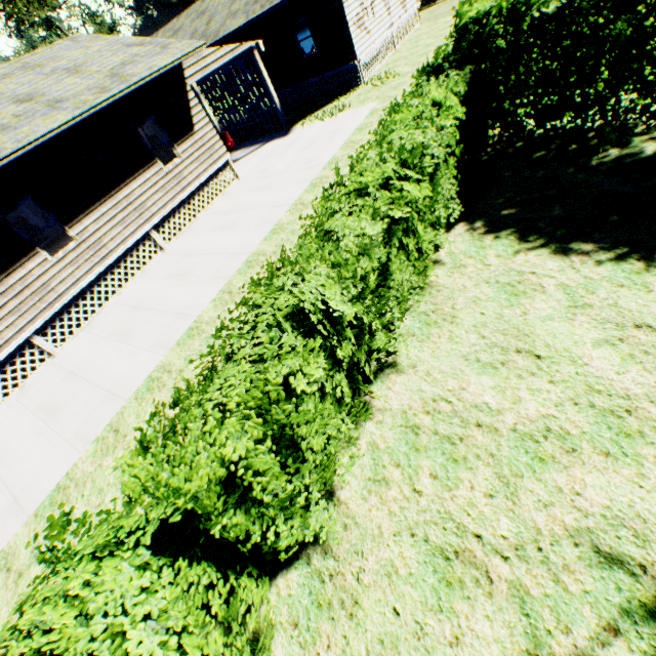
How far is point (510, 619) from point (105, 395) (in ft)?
27.9

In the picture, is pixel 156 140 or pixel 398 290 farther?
pixel 156 140

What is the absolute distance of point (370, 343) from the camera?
4543 millimetres

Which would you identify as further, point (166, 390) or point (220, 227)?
point (220, 227)

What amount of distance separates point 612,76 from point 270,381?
746 cm

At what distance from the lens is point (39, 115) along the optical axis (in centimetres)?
906

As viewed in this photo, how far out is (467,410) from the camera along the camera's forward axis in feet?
14.0

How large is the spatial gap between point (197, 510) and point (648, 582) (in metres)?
3.81

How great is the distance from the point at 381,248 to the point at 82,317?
1092 cm

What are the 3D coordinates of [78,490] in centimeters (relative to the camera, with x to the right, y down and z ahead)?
(-461, 300, 606)

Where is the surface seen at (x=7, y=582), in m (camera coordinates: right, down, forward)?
(-5.20, 4.13, 5.32)

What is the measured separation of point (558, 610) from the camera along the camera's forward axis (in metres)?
2.86

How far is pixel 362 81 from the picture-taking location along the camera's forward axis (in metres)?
17.6

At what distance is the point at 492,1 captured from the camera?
5.82m

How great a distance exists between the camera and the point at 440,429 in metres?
4.25

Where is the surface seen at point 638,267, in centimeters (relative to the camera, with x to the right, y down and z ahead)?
(442, -87, 467)

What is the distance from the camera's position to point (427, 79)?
7031mm

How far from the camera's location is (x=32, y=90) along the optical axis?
10.2 m

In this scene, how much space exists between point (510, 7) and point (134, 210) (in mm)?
11608

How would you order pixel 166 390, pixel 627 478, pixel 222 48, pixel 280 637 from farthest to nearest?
1. pixel 222 48
2. pixel 166 390
3. pixel 280 637
4. pixel 627 478

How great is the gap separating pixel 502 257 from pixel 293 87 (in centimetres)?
1938

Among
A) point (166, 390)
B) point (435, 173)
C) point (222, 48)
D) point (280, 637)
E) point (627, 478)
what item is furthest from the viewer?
point (222, 48)
